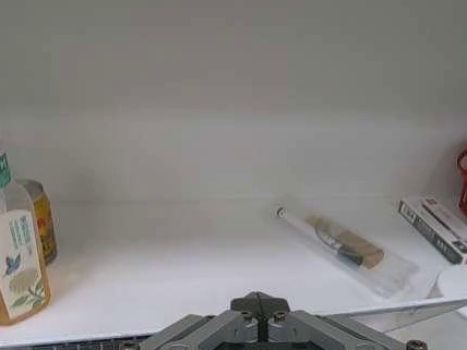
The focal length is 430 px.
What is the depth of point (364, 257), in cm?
54.4
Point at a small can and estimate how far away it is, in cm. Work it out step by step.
Pixel: (49, 232)
Endpoints: (30, 180), (55, 257)
Apparent size = √((55 − 30)² + (257 − 180)²) = 81 px
True size ≈ 9.4 cm
Distance from the camera = focal length × true size / apparent size = 430 × 9.4 / 81 = 49.9 cm
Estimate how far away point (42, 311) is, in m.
0.44
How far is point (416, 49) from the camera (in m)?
0.58
